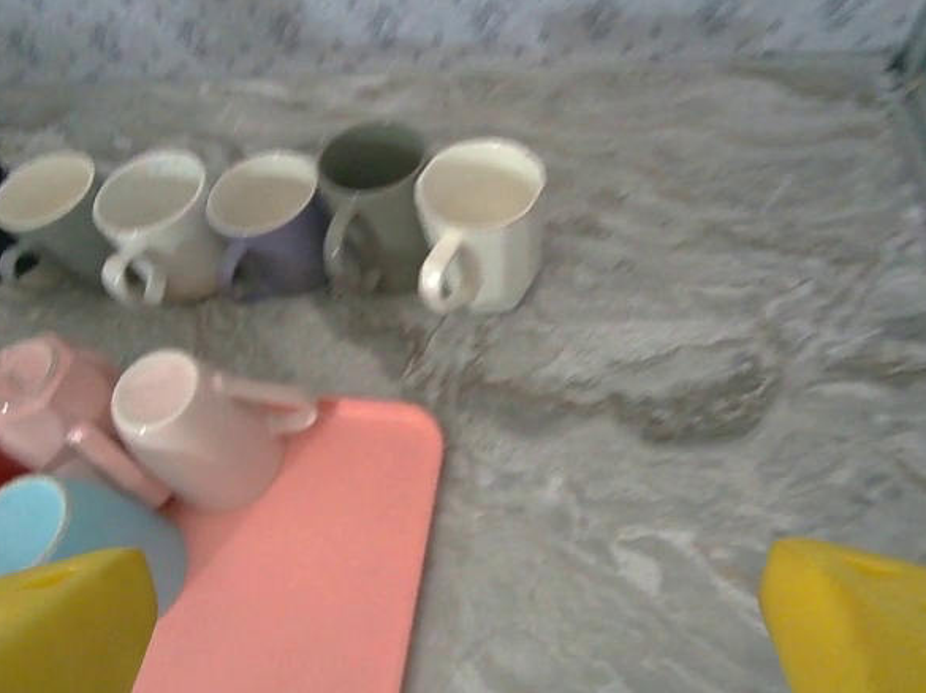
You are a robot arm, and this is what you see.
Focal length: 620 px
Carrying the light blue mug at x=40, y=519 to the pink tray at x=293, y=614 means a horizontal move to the right in the frame.
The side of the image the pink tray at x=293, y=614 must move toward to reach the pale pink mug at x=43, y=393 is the left.
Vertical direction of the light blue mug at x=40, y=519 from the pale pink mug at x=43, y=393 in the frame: down
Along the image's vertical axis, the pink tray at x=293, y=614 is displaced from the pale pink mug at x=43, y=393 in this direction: down.
